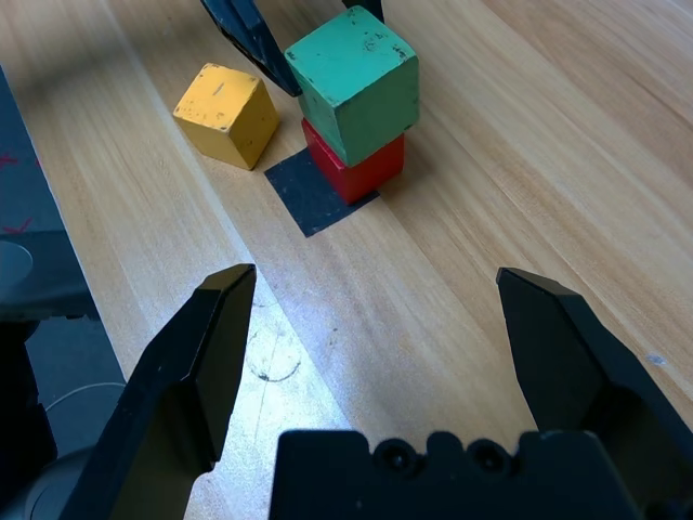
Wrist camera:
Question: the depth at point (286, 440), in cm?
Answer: 6.3 centimeters

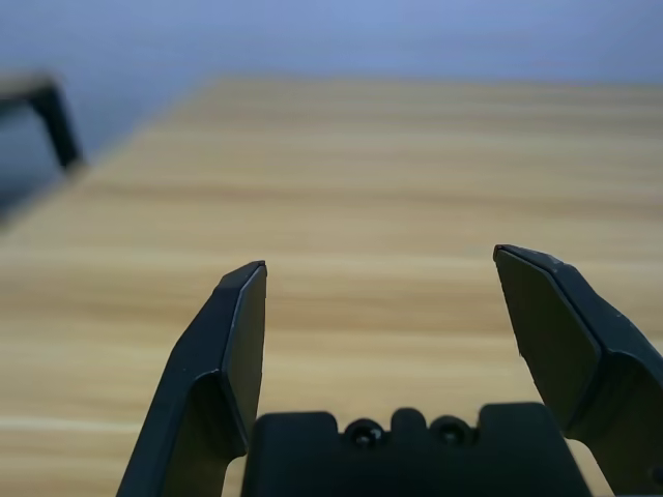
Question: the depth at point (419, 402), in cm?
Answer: 24.8 centimeters

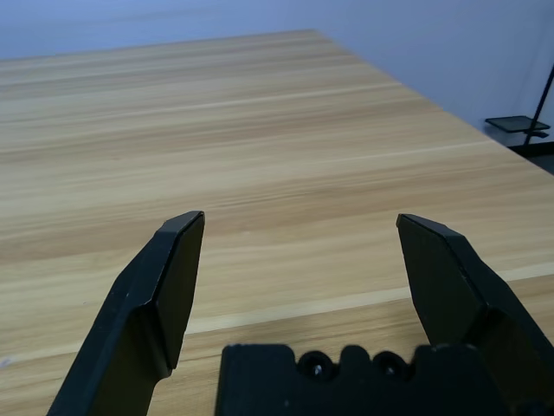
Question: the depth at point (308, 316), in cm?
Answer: 18.6 centimeters

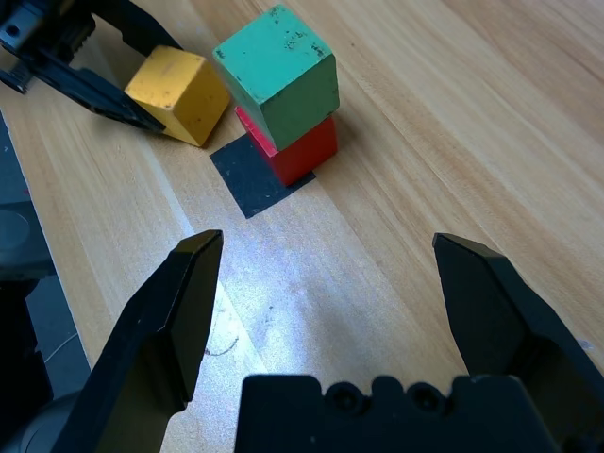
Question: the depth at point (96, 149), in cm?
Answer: 25.8 centimeters

